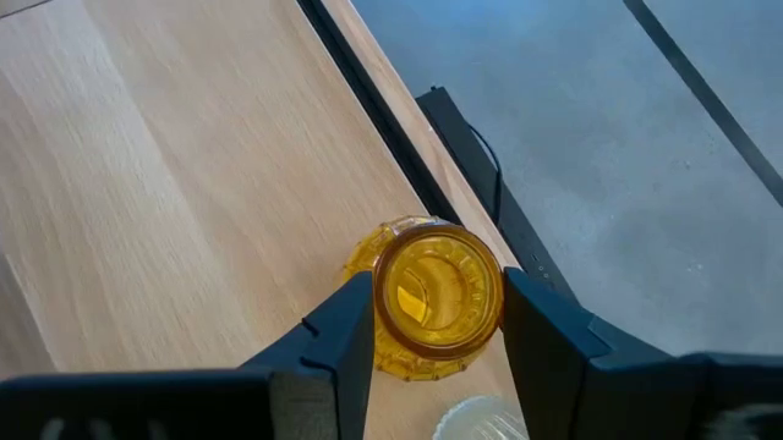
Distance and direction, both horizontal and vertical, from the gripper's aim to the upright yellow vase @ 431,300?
2 mm to the left; 2 mm down
